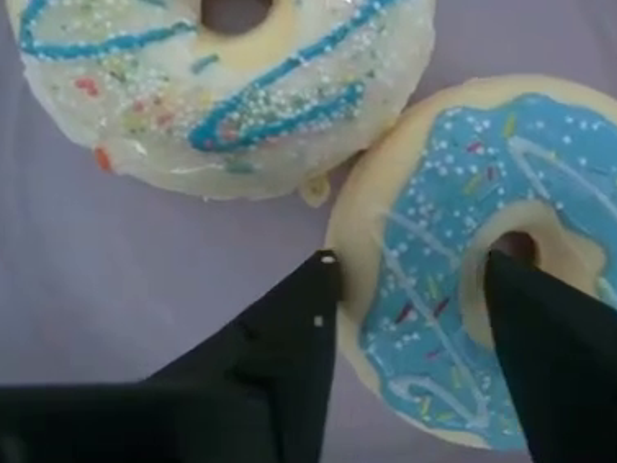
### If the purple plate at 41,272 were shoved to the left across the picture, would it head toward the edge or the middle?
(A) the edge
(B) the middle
(A)

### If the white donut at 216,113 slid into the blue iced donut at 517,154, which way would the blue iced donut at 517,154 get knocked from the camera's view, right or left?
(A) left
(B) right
(B)

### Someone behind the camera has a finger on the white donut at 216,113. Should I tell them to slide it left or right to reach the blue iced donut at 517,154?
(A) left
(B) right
(B)

